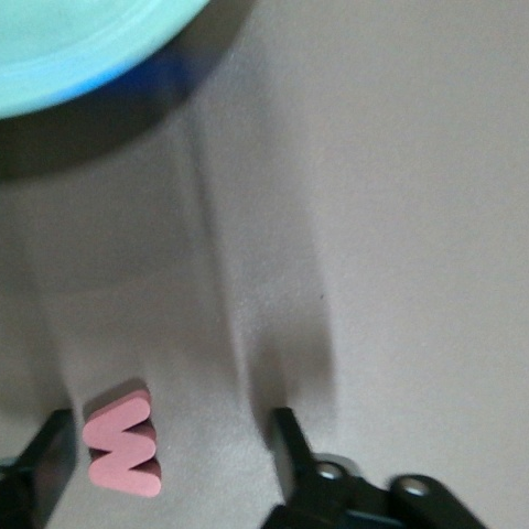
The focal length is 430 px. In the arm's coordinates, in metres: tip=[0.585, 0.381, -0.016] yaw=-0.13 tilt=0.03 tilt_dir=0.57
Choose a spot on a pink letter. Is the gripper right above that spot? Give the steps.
Pink letter: pixel (123, 446)
Where the gripper would land: (173, 421)
Error right in the image: about -0.016 m
Error up in the image: about 0.000 m
Image right, in the arm's axes = (cos(yaw), sin(yaw)) = (cos(-0.13), sin(-0.13)) = (0.992, -0.130)
Image up, in the arm's axes = (-sin(yaw), cos(yaw)) = (0.130, 0.992)
Move = error right * image right + error up * image up = -0.016 * (0.992, -0.130) + 0.000 * (0.130, 0.992) = (-0.016, 0.002) m
New position = tip + move = (0.585, 0.381) + (-0.016, 0.002) = (0.569, 0.383) m
Length of the move = sqrt((-0.016)^2 + 0.002^2) = 0.016 m
Lined up (within 0.02 m)? 0.016 < 0.02, so yes
